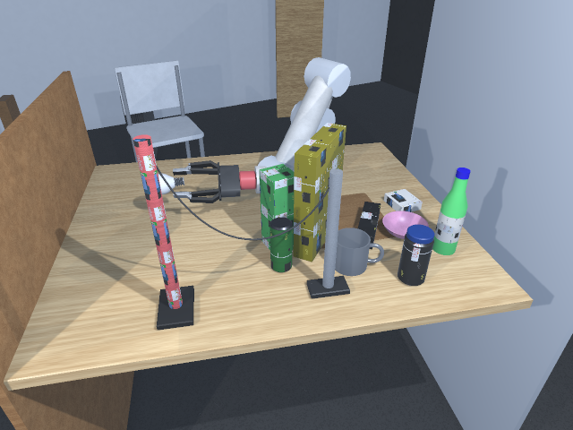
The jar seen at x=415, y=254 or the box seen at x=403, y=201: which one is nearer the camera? the jar
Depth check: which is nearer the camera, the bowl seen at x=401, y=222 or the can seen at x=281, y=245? the can
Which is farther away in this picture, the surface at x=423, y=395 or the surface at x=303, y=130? the surface at x=423, y=395
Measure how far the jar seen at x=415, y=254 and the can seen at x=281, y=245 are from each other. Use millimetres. 303 mm
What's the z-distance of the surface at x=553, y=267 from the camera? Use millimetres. 1041 mm
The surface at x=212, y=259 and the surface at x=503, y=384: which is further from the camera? the surface at x=503, y=384
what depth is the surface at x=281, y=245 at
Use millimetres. 964 mm
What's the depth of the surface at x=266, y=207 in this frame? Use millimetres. 1029 mm
